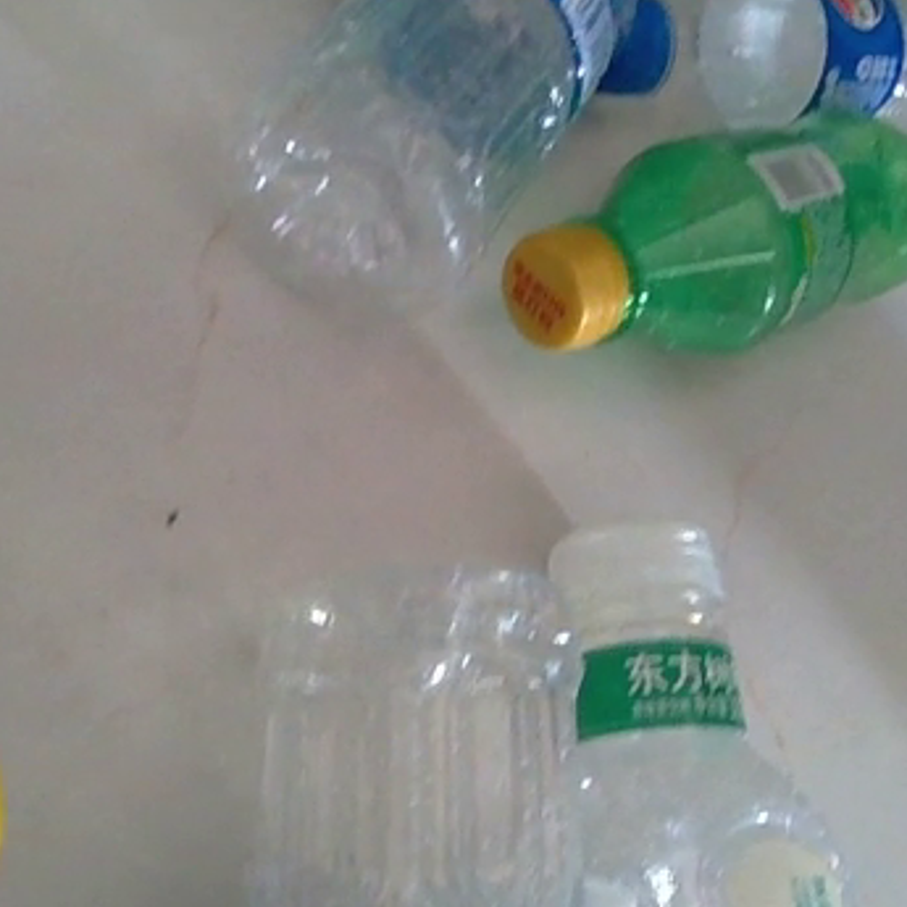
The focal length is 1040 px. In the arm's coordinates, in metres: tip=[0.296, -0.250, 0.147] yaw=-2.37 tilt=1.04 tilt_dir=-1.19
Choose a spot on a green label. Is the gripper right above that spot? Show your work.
Green label: pixel (640, 684)
Going straight down, the gripper lands at: (136, 840)
Offset right in the image ~ 0.091 m
Offset up in the image ~ 0.030 m
Image right, in the arm's axes = (cos(yaw), sin(yaw)) = (cos(-2.37), sin(-2.37)) = (-0.717, -0.697)
Image up, in the arm's axes = (-sin(yaw), cos(yaw)) = (0.697, -0.717)
Move = offset right * image right + offset up * image up = 0.091 * (-0.717, -0.697) + 0.030 * (0.697, -0.717) = (-0.044, -0.085) m
Target = tip + move = (0.296, -0.250) + (-0.044, -0.085) = (0.252, -0.335) m
Distance to move = sqrt((-0.044)**2 + (-0.085)**2) = 0.096 m
Lined up (within 0.02 m)? 0.096 >= 0.02, so no
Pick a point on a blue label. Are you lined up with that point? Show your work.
Blue label: pixel (863, 19)
Going straight down, the gripper lands at: (136, 840)
Offset right in the image ~ 0.183 m
Offset up in the image ~ 0.246 m
Image right, in the arm's axes = (cos(yaw), sin(yaw)) = (cos(-2.37), sin(-2.37)) = (-0.717, -0.697)
Image up, in the arm's axes = (-sin(yaw), cos(yaw)) = (0.697, -0.717)
Move = offset right * image right + offset up * image up = 0.183 * (-0.717, -0.697) + 0.246 * (0.697, -0.717) = (0.040, -0.304) m
Target = tip + move = (0.296, -0.250) + (0.040, -0.304) = (0.336, -0.554) m
Distance to move = sqrt(0.040**2 + (-0.304)**2) = 0.307 m
Lined up (within 0.02 m)? 0.307 >= 0.02, so no
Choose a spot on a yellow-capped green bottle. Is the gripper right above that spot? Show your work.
Yellow-capped green bottle: pixel (729, 237)
Going straight down, the gripper lands at: (136, 840)
Offset right in the image ~ 0.113 m
Offset up in the image ~ 0.139 m
Image right, in the arm's axes = (cos(yaw), sin(yaw)) = (cos(-2.37), sin(-2.37)) = (-0.717, -0.697)
Image up, in the arm's axes = (-sin(yaw), cos(yaw)) = (0.697, -0.717)
Move = offset right * image right + offset up * image up = 0.113 * (-0.717, -0.697) + 0.139 * (0.697, -0.717) = (0.016, -0.178) m
Target = tip + move = (0.296, -0.250) + (0.016, -0.178) = (0.312, -0.428) m
Distance to move = sqrt(0.016**2 + (-0.178)**2) = 0.179 m
Lined up (within 0.02 m)? 0.179 >= 0.02, so no
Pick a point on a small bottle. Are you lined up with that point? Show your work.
Small bottle: pixel (716, 887)
Going straight down, the gripper lands at: (136, 840)
Offset right in the image ~ 0.092 m
Offset up in the image ~ -0.009 m
Image right, in the arm's axes = (cos(yaw), sin(yaw)) = (cos(-2.37), sin(-2.37)) = (-0.717, -0.697)
Image up, in the arm's axes = (-sin(yaw), cos(yaw)) = (0.697, -0.717)
Move = offset right * image right + offset up * image up = 0.092 * (-0.717, -0.697) + (-0.009) * (0.697, -0.717) = (-0.072, -0.058) m
Target = tip + move = (0.296, -0.250) + (-0.072, -0.058) = (0.224, -0.308) m
Distance to move = sqrt((-0.072)**2 + (-0.058)**2) = 0.092 m
Lined up (within 0.02 m)? 0.092 >= 0.02, so no
